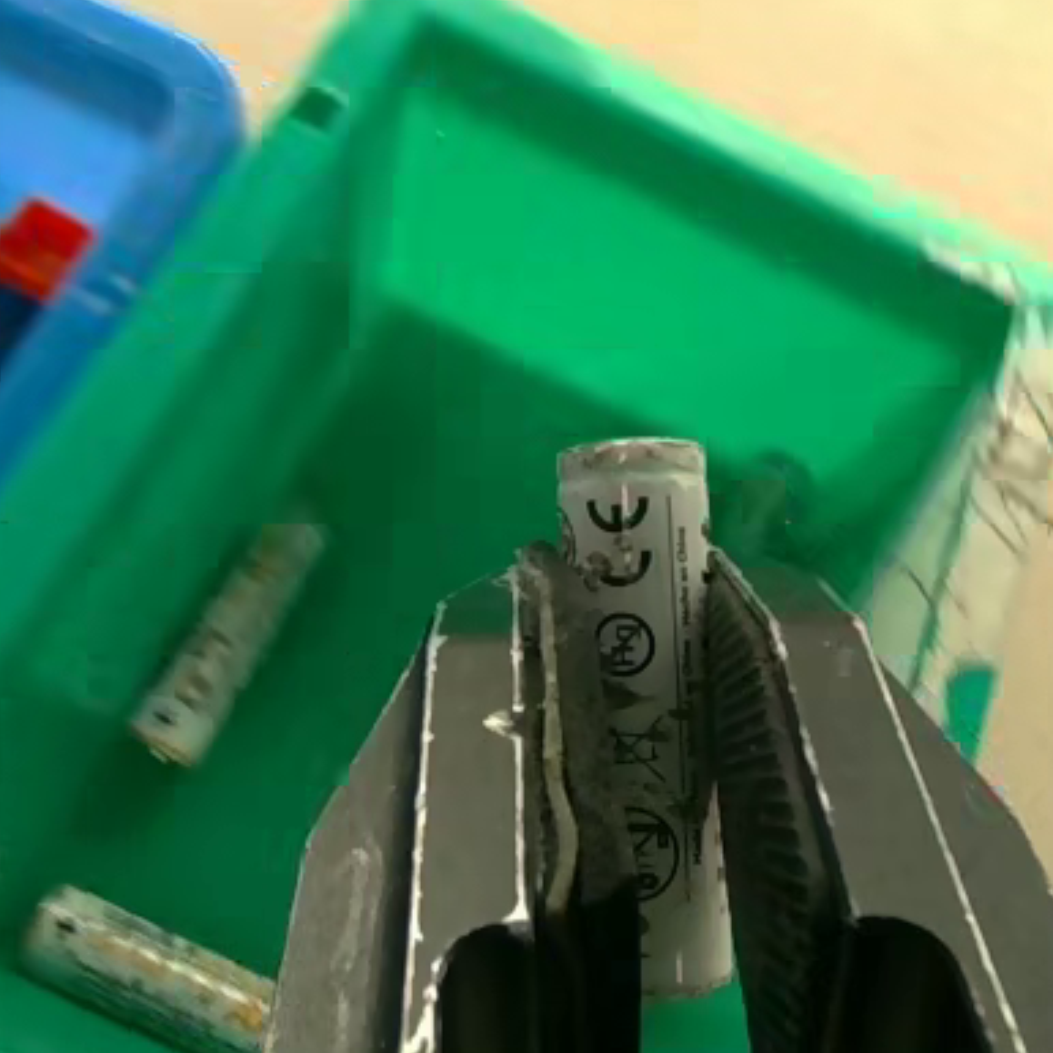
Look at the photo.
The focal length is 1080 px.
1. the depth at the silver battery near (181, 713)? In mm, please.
179 mm
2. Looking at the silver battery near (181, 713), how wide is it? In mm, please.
12 mm
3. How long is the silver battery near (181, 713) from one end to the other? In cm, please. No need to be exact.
5 cm
